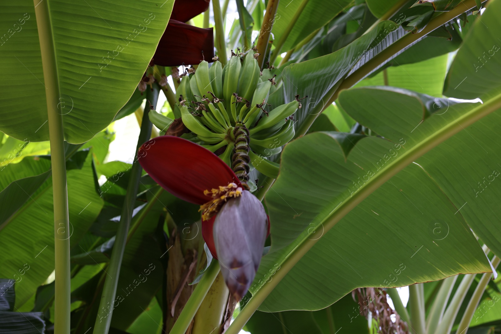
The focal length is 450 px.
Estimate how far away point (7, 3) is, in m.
0.900
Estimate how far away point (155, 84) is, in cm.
125.3
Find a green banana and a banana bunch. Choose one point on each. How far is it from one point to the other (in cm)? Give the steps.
Green banana: at (231, 77), depth ≈ 96.1 cm
Banana bunch: at (235, 107), depth ≈ 93.1 cm
Gap across the image ≈ 6.8 cm
Depth gap = 96.1 - 93.1 = 3.0 cm
Distance = √(gap across the image² + depth gap²) = √(6.8² + 3.0²) = 7.4 cm
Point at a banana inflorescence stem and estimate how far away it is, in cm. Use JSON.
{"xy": [241, 153], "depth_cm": 80.3}
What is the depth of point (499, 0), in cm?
77.7
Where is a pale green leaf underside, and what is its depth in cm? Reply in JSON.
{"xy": [363, 227], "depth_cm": 99.3}
